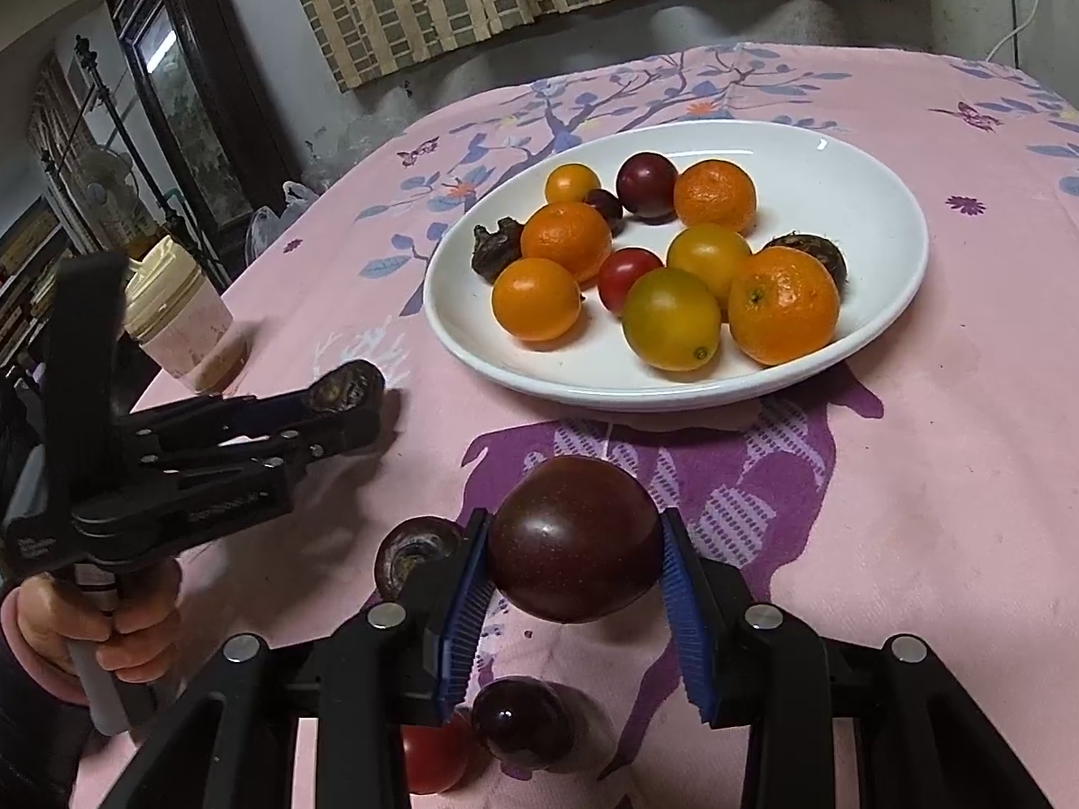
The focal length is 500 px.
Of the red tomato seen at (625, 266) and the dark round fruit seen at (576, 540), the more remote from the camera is the red tomato.
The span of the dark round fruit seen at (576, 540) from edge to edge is 4.1 cm.
